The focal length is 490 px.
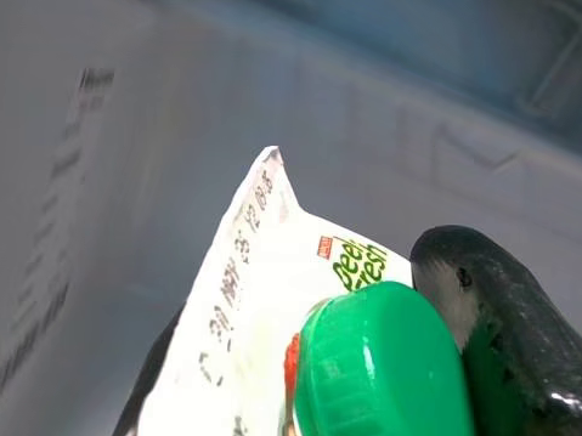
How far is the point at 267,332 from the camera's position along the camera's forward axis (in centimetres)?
7.3

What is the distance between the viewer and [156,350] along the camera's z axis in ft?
0.214

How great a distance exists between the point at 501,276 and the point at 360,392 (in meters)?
0.027

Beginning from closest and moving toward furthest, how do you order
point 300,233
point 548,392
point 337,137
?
point 548,392
point 300,233
point 337,137

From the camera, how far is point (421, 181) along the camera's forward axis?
297mm

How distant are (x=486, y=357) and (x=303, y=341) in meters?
0.025

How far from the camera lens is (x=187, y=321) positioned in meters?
0.062

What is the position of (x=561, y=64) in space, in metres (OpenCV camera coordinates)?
(0.219, -0.124, 0.379)

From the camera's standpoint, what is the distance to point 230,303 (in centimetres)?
6.9

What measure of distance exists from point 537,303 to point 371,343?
0.080 feet

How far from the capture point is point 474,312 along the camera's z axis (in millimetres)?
70

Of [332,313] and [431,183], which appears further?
[431,183]

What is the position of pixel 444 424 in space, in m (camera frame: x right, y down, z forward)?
(0.020, 0.026, 0.063)

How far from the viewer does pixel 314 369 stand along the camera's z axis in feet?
0.220

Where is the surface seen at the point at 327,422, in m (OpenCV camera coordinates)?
(0.005, 0.026, 0.064)

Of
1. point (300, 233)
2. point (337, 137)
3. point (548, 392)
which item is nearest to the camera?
point (548, 392)

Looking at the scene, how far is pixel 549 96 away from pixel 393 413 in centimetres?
40.6

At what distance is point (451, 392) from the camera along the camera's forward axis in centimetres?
6.6

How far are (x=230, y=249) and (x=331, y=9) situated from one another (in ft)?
1.061

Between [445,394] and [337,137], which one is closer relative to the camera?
[445,394]

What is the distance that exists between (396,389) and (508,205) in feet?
0.879

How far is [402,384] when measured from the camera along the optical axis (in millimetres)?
62

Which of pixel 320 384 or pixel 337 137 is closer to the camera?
pixel 320 384
